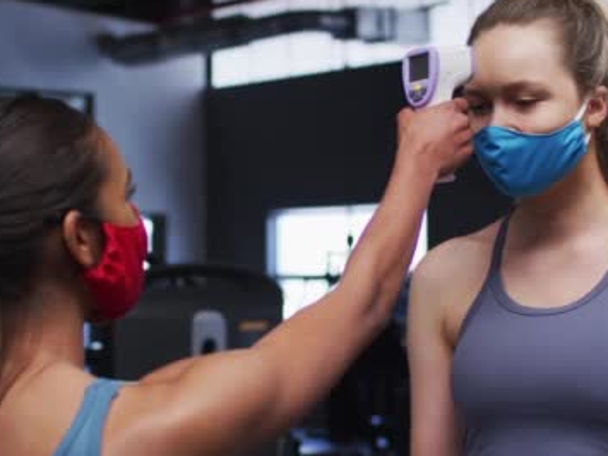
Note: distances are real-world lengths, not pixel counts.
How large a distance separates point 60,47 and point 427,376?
9645 mm

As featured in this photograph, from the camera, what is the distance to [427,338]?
1.55 meters

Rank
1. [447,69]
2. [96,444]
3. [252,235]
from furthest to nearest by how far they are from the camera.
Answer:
1. [252,235]
2. [447,69]
3. [96,444]

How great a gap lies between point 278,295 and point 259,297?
46 millimetres

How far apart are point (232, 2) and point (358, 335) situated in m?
9.85

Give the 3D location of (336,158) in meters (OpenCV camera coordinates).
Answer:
(0.28, -0.60, 10.10)

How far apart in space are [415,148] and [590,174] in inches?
14.7

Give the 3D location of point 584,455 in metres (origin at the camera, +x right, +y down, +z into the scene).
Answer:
(0.33, 0.27, 1.37)

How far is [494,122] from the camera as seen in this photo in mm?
1399

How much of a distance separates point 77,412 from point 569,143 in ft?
2.28

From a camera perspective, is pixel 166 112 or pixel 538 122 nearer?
pixel 538 122

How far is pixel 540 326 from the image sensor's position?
1.42m

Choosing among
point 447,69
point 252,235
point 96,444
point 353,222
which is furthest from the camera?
point 252,235

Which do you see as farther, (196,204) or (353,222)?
(196,204)

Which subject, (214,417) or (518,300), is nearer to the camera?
(214,417)

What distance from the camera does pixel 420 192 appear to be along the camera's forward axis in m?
1.18

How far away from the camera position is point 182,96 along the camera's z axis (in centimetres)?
1159

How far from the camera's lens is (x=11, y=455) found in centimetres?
102

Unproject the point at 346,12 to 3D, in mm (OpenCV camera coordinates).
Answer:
(348, -1748, 9463)

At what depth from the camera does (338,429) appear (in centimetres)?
698

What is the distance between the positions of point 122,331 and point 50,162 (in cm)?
153

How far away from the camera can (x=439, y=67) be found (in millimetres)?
1308

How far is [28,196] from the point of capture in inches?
41.1
